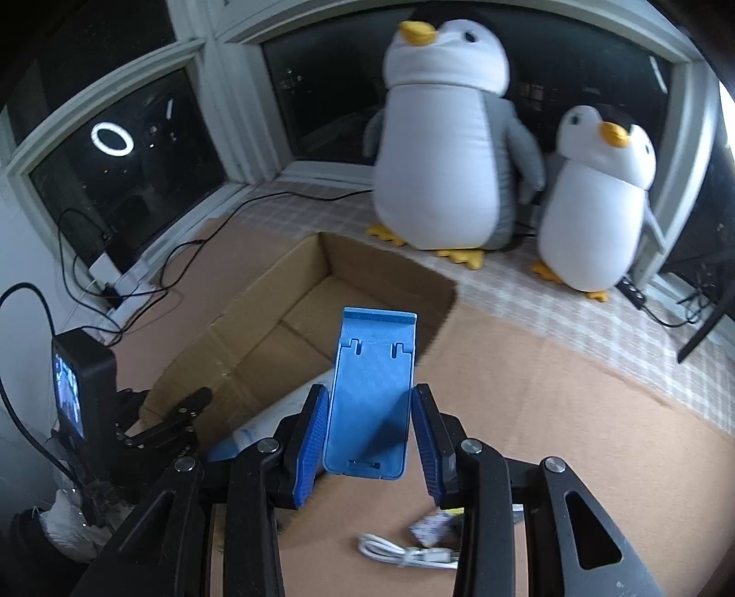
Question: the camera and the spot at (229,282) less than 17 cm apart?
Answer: no

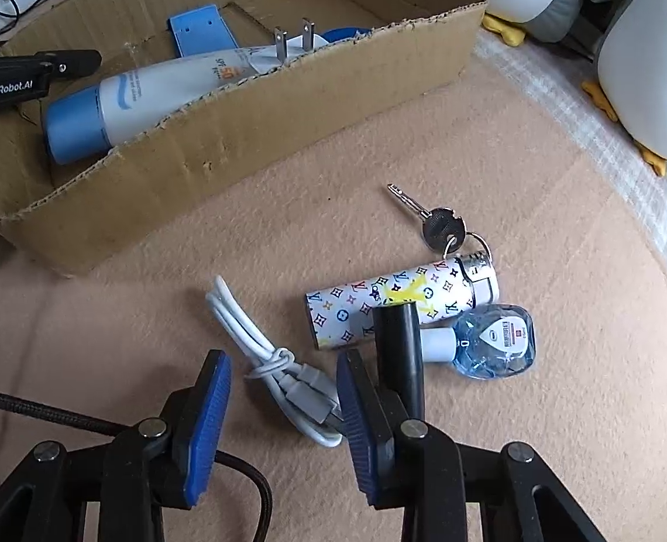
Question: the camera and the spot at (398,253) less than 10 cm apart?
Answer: no

